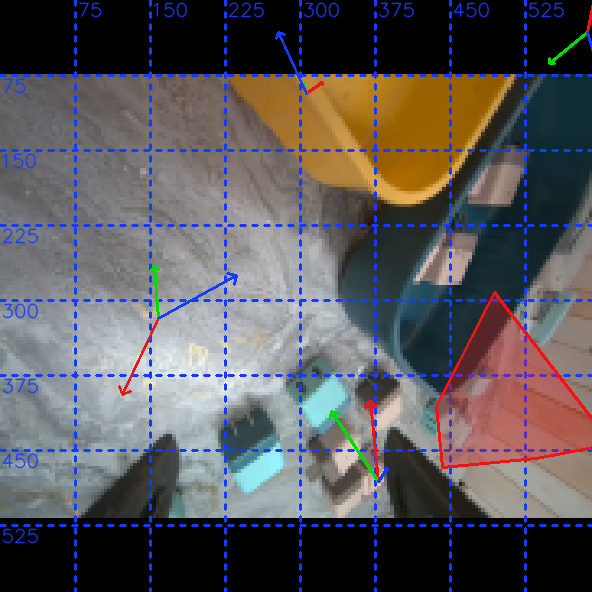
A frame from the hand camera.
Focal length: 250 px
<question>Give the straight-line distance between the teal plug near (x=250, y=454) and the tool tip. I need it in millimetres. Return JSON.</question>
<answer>{"result_mm": 99}</answer>
